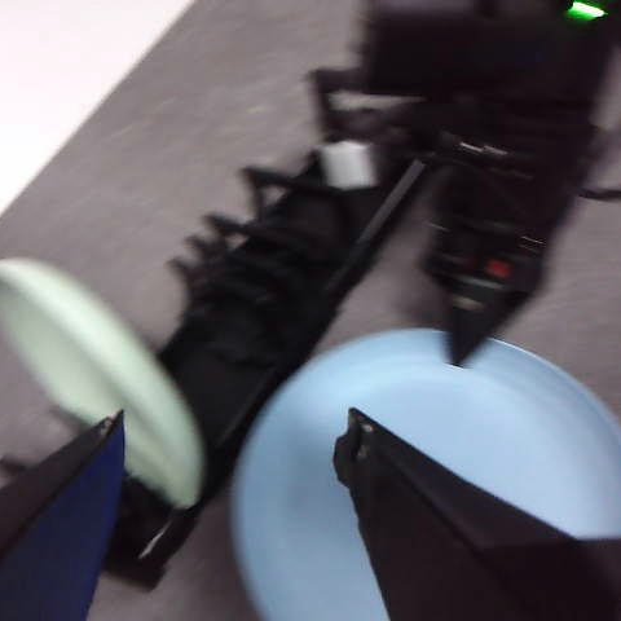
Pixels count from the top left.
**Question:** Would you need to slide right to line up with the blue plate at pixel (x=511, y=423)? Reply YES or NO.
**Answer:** YES

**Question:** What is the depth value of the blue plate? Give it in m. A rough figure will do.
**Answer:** 0.33

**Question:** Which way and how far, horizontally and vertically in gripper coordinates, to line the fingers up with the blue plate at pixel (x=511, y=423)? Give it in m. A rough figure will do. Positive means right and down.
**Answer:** [0.15, 0.10]

